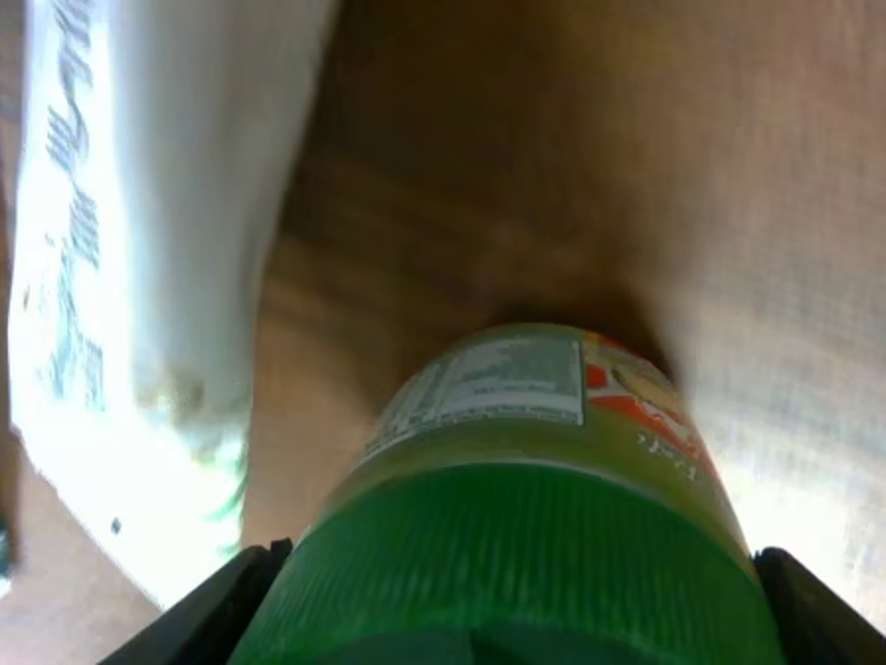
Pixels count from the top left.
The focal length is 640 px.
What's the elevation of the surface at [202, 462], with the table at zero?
3.8 centimetres
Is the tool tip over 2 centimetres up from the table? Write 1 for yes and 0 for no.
1
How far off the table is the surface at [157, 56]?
4.5 centimetres
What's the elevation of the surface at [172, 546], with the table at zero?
3.5 centimetres
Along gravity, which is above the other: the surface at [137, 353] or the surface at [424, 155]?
the surface at [137, 353]
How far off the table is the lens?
12.1 centimetres
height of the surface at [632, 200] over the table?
0.0 centimetres
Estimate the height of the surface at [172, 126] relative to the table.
4.4 centimetres
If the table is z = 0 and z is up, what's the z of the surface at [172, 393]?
4.2 centimetres
